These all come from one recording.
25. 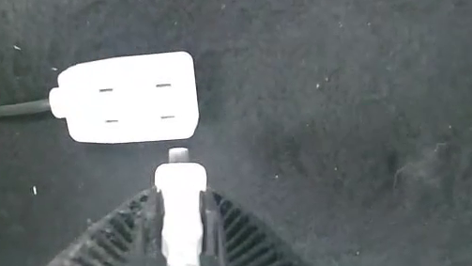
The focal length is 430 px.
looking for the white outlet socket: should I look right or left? left
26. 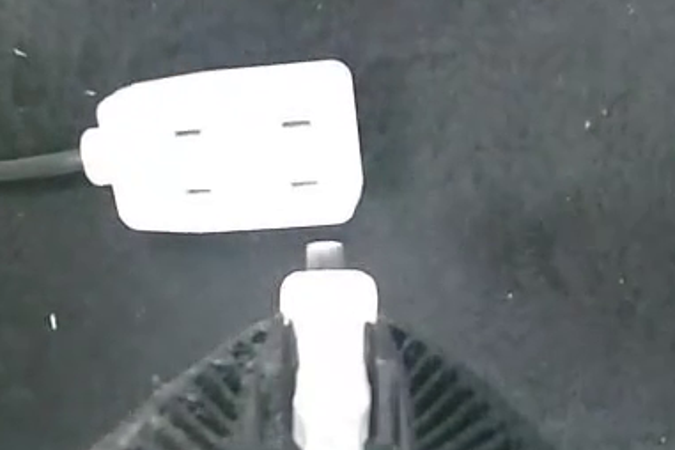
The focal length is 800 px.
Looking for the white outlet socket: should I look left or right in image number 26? left
